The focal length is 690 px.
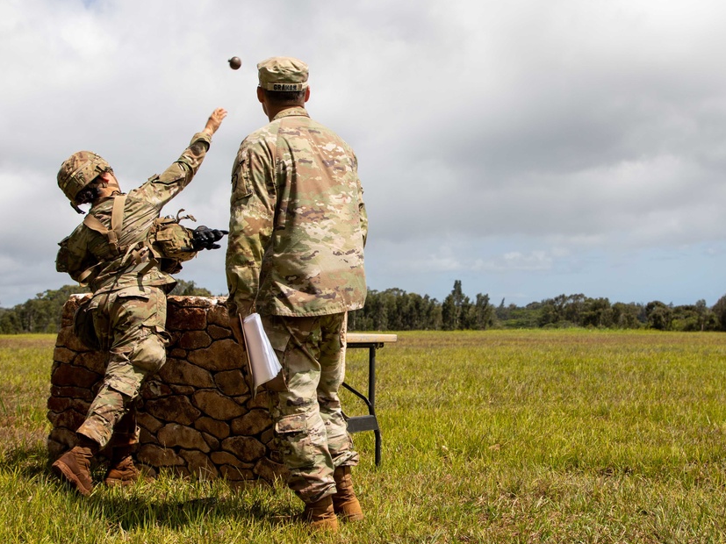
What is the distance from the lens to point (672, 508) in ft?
12.6

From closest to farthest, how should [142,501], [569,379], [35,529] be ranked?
[35,529], [142,501], [569,379]

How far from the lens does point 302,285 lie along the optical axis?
3269 mm

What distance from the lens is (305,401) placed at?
333 centimetres

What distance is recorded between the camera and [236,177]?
10.8ft

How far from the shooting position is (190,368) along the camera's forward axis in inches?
182

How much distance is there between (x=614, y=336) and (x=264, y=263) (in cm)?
2636

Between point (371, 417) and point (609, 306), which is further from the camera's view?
point (609, 306)

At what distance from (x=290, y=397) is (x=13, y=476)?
6.42 ft

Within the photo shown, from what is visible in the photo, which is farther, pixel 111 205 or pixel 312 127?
pixel 111 205

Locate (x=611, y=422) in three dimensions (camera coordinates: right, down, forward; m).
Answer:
(2.34, 1.42, 6.57)

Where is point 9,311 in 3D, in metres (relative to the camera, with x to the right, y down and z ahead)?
(-27.17, 3.07, 52.07)

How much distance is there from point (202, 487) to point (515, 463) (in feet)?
7.29

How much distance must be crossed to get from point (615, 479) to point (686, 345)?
54.1 feet

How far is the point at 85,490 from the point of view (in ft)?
12.2

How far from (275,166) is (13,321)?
54.0 meters

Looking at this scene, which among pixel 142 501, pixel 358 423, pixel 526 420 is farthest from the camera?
pixel 526 420

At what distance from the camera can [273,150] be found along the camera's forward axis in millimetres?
3337

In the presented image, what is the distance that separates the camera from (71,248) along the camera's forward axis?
4.33 metres

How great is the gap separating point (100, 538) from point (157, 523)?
14.4 inches

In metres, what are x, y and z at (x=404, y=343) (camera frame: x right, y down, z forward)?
(1.21, 2.11, 20.41)

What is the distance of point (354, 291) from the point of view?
11.2 ft

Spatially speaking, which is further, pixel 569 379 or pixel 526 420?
pixel 569 379
